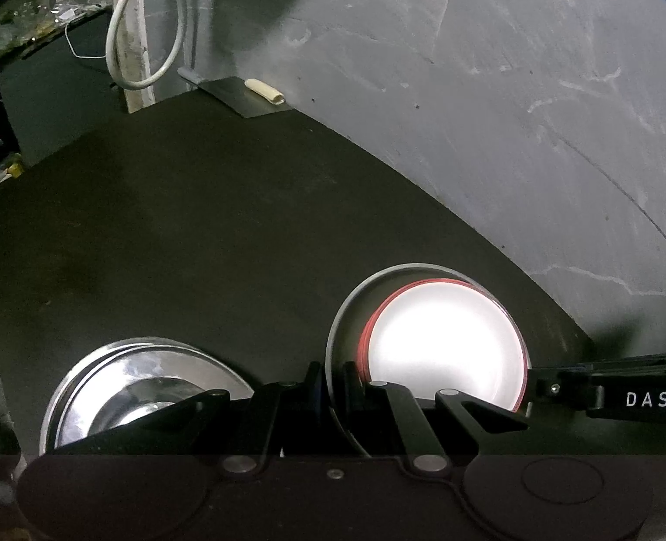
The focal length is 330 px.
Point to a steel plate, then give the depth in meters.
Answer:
[347,305], 0.163 meters

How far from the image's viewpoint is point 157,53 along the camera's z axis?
0.546m

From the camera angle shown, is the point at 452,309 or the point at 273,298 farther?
the point at 273,298

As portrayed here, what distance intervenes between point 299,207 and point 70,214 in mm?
269

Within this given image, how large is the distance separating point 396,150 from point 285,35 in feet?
0.808

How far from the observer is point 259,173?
0.349 meters

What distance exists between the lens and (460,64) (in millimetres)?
256

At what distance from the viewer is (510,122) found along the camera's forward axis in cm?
25.4

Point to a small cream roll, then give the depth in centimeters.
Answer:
(264, 92), 45.2 centimeters

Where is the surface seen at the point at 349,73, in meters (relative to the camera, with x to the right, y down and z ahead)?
(0.021, -0.248, 0.356)

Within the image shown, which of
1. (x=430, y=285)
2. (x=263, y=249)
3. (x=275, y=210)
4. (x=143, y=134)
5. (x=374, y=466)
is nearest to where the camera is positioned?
(x=374, y=466)

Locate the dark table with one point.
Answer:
[201,231]

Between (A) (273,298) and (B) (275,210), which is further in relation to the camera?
(B) (275,210)

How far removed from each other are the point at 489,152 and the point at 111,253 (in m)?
0.382

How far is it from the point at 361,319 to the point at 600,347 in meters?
0.320

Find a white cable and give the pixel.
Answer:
[144,44]

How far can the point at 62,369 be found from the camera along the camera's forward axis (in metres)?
0.184

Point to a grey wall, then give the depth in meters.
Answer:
(506, 100), 0.245 meters

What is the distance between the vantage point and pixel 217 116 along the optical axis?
42.1cm

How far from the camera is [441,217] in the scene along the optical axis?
0.345 meters

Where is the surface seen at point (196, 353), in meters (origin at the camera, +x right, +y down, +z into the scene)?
(-0.085, 0.051, 0.185)

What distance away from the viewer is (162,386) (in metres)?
0.181
